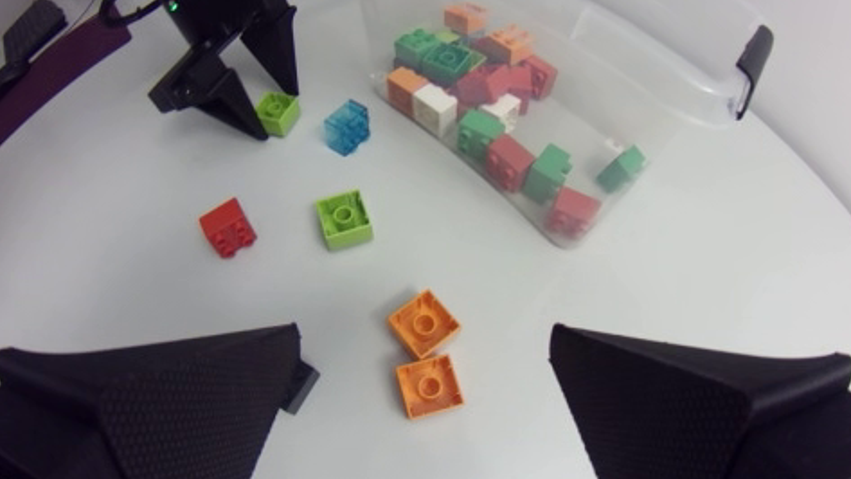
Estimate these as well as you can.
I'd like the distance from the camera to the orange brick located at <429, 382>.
22.3cm

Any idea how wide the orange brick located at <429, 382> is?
3.2cm

